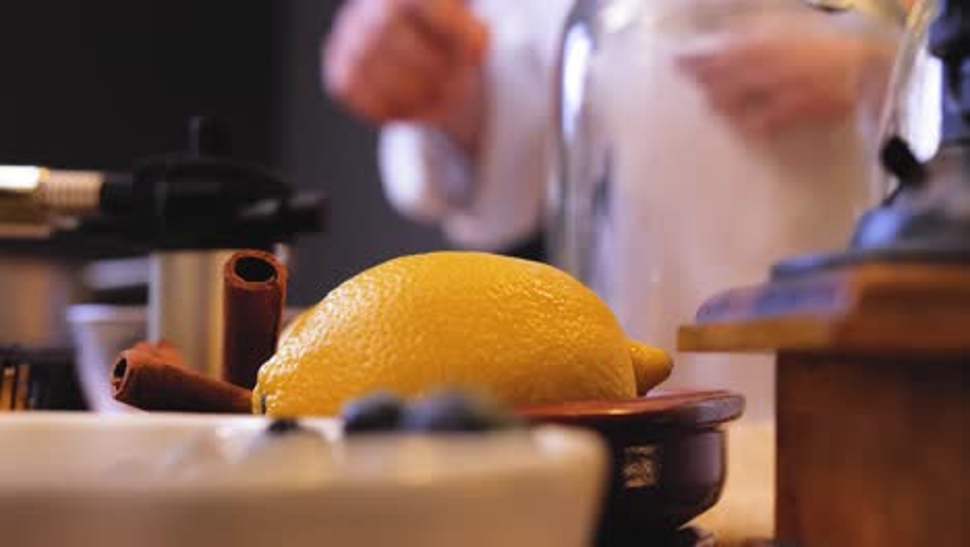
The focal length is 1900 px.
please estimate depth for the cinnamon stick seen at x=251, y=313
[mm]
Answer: Roughly 437mm from the viewpoint.
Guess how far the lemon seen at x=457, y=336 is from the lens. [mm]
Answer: 399mm or so.
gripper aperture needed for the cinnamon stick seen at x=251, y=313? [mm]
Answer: Roughly 13mm.
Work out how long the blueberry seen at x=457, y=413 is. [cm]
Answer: 1.8cm or so.
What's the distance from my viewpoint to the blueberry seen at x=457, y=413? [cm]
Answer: Looks like 29.6cm.
